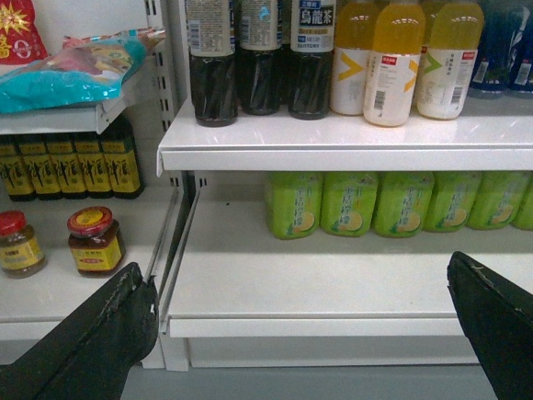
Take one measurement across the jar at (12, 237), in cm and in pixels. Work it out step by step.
Actual size ≈ 11.8 cm
Endpoints: (2, 212), (29, 275)
Size in the image = √((29 − 2)² + (275 − 212)²) = 69 px
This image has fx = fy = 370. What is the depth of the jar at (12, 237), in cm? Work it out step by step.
Depth = focal length × actual size / size in the image = 370 × 11.8 / 69 = 63.3 cm
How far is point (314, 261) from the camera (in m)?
0.678
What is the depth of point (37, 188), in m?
0.847
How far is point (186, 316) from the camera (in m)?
0.586
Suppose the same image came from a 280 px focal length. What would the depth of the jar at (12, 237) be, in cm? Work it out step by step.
Depth = focal length × actual size / size in the image = 280 × 11.8 / 69 = 47.9 cm
